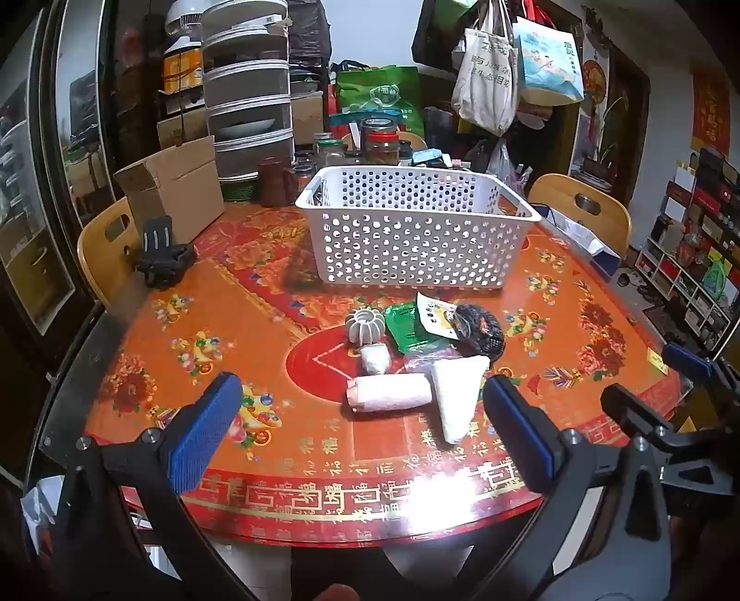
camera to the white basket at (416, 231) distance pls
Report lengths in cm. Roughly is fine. About 31 centimetres.
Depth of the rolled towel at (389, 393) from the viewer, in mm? It's 234 millimetres away.
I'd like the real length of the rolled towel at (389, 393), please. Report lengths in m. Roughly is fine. Somewhere around 0.07 metres.
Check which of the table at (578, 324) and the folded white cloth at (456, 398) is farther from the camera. The table is further.
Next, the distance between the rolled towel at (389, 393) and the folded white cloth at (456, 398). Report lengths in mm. It comes to 59 millimetres.
